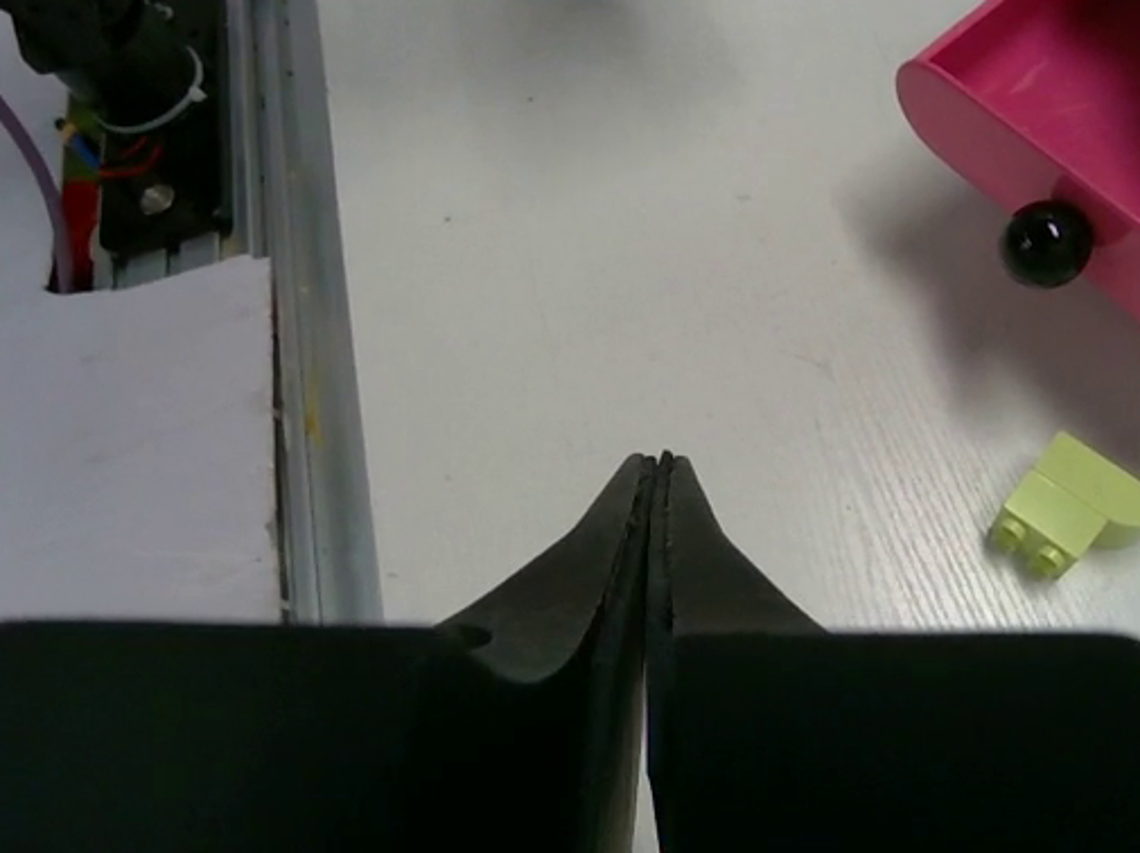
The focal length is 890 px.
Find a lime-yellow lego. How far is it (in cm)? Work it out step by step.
Position in the image: (1073, 502)
Edges: (1039, 575), (1119, 468)
Apparent span = sqrt((1119 - 1039)^2 + (575 - 468)^2) = 134 px
True span: about 4.8 cm
Depth = focal length * true span / apparent span = 890 * 4.8 / 134 = 31.9 cm
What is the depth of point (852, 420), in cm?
37.4
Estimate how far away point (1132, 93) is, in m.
0.34
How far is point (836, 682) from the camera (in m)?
0.03
